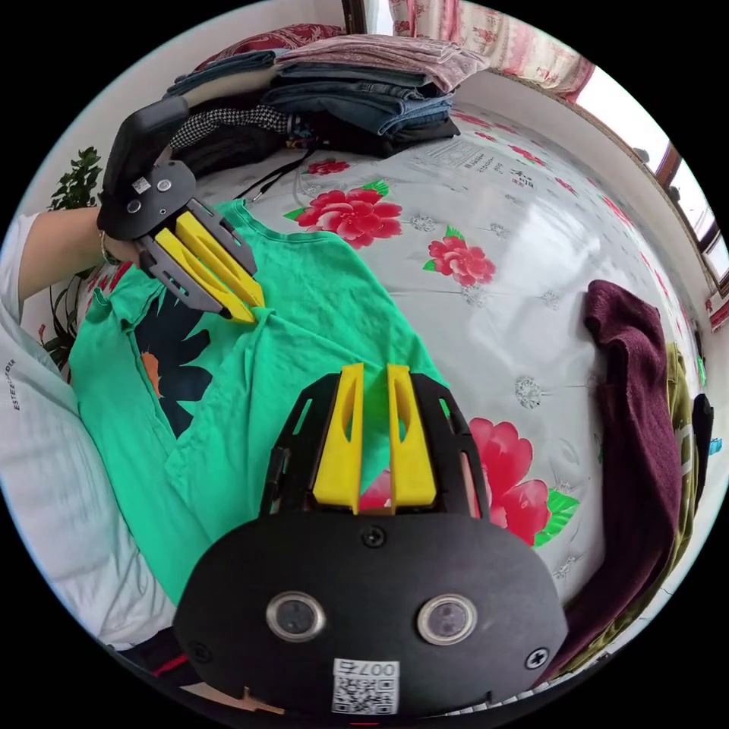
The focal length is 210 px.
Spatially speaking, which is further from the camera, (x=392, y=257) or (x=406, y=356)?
(x=392, y=257)

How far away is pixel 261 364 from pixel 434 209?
0.377 metres

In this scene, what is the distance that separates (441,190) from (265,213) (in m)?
0.355

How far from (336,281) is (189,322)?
240 millimetres

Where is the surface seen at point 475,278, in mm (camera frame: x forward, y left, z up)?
(264, -157, 134)

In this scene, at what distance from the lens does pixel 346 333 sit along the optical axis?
0.763ft

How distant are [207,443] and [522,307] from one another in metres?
0.446

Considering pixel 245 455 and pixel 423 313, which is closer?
pixel 245 455

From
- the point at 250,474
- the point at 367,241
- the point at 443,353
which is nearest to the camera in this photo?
the point at 250,474

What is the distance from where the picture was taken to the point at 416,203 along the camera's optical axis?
309 mm

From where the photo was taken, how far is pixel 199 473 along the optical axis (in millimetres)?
187

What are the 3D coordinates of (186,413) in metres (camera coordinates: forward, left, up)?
(0.218, 0.237, -0.054)

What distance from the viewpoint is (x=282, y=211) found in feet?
1.045

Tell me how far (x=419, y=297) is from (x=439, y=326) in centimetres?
4.6

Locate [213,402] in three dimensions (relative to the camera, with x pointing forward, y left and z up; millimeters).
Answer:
(209, 178, -35)

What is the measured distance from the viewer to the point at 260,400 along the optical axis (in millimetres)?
206

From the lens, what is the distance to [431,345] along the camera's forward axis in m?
0.240

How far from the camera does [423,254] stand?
0.906 ft

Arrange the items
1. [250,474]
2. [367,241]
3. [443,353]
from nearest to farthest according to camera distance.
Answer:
[250,474] < [443,353] < [367,241]

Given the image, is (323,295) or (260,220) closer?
(323,295)

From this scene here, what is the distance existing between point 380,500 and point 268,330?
0.220m

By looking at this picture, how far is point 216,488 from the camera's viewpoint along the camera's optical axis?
0.606 feet

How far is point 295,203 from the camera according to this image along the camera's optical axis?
324 millimetres
